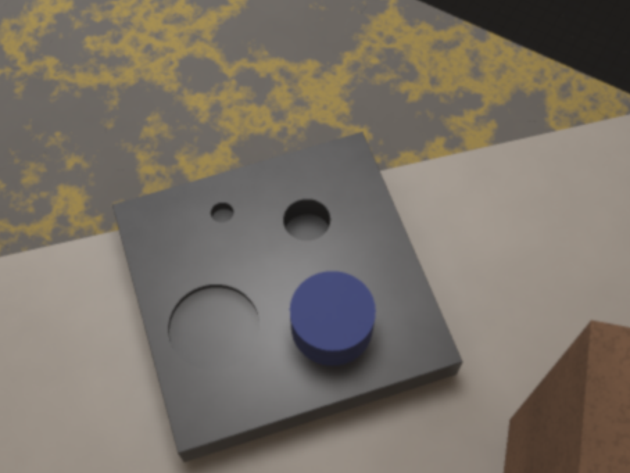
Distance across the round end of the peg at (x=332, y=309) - 4.4cm
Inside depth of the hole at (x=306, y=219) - 1.8cm
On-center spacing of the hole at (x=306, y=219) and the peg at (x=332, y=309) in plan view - 6.7cm
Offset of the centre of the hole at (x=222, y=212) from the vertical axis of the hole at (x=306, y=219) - 4.9cm
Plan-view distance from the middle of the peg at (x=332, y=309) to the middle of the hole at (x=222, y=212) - 9.4cm
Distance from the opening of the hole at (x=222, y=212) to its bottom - 0.8cm
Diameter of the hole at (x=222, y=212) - 1.4cm
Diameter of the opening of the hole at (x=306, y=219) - 2.7cm
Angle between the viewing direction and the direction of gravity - 27°
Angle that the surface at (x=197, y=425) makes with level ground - 0°
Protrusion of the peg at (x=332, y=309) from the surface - 2.4cm
